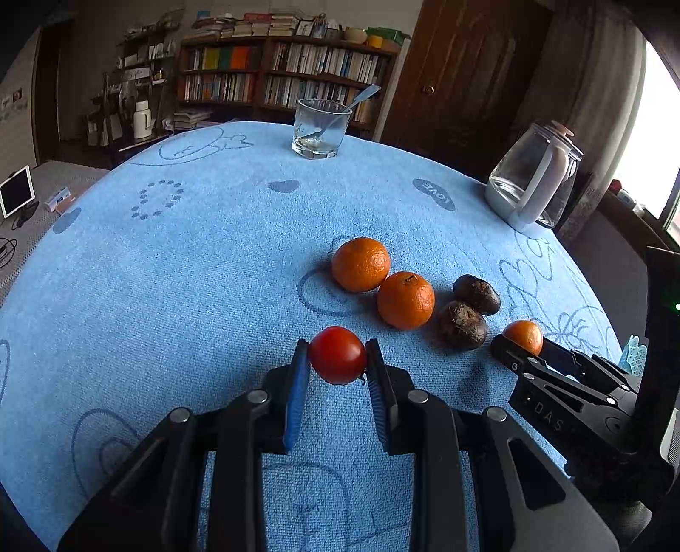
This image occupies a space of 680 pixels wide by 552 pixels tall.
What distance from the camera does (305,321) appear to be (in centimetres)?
15.8

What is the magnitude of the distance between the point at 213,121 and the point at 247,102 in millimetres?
390

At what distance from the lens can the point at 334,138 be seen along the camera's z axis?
0.324 metres

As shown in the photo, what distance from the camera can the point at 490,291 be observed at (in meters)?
0.175

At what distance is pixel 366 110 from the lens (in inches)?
54.06

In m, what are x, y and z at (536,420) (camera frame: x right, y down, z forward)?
(0.096, 0.068, 0.085)

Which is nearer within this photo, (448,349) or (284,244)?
(448,349)

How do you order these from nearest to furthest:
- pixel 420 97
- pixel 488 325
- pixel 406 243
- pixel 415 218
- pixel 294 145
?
1. pixel 488 325
2. pixel 406 243
3. pixel 415 218
4. pixel 294 145
5. pixel 420 97

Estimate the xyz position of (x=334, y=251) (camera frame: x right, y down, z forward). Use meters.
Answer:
(-0.002, -0.023, 0.206)

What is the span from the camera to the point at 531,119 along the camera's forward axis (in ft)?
3.147

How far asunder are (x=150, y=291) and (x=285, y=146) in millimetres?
287

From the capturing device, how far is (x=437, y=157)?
1606 millimetres

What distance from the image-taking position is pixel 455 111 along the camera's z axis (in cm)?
134.9

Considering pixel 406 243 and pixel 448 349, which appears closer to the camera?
pixel 448 349

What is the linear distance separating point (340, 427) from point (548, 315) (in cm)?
26.0

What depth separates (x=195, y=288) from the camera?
15.1 cm

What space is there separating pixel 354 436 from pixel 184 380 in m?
0.094

